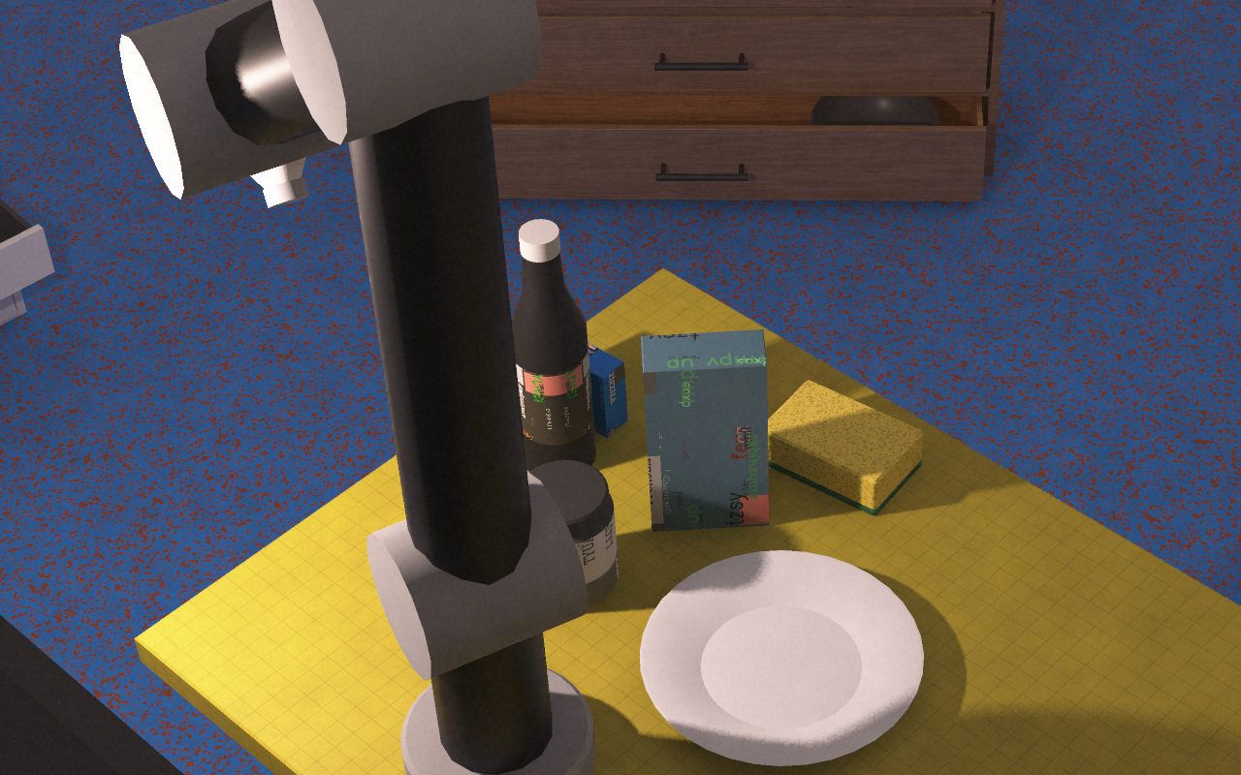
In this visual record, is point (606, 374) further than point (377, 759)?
Yes

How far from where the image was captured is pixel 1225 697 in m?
1.730

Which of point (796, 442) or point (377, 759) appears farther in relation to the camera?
point (796, 442)

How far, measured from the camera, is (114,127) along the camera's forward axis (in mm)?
3898

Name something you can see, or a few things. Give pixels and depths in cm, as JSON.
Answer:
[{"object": "plate", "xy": [781, 658], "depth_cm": 177.2}, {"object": "bottle", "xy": [551, 356], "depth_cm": 183.4}]

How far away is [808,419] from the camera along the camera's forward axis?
190.7cm

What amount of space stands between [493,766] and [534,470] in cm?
24.3

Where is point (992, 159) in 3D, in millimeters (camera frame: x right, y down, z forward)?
(565, -347, 3671)

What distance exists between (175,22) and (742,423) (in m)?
0.565

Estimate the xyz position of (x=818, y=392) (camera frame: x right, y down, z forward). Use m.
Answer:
(0.158, 0.004, 1.929)

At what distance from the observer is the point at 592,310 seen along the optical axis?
350.9 cm

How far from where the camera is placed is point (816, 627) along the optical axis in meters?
1.792

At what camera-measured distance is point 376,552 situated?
157.4 centimetres

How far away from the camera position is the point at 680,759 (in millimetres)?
1712

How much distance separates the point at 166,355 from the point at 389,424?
372 mm

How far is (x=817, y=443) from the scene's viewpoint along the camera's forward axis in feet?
6.191

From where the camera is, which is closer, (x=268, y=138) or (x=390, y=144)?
(x=390, y=144)

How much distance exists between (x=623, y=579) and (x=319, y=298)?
70.64 inches
